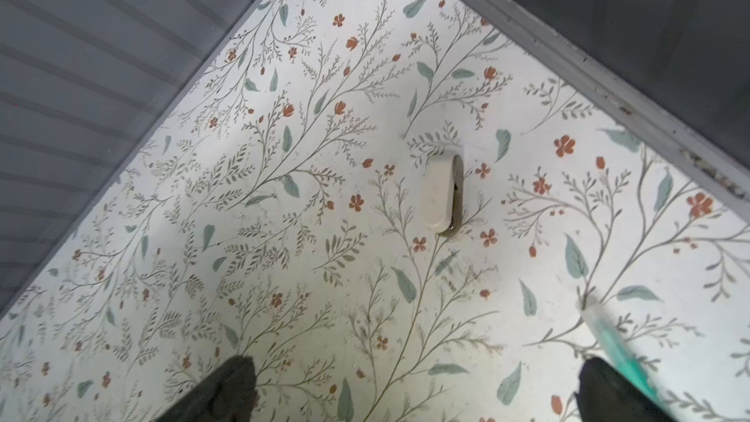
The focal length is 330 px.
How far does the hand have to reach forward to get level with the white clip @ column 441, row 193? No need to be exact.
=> 175 millimetres
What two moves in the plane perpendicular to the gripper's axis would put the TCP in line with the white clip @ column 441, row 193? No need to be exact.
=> right 16 millimetres / down 36 millimetres
